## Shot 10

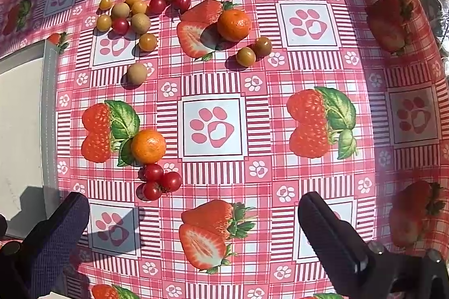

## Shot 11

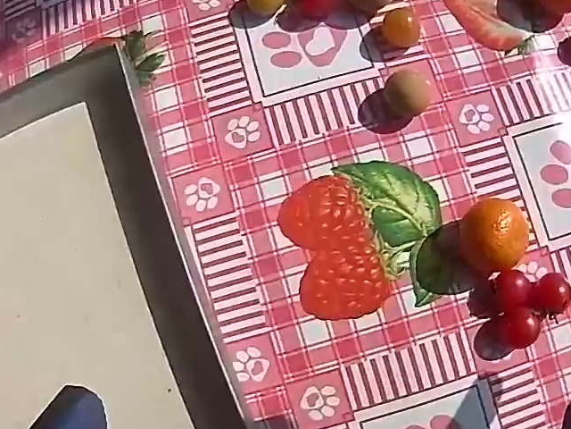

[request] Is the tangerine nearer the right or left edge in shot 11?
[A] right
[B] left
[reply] A
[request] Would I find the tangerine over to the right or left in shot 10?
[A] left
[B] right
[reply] A
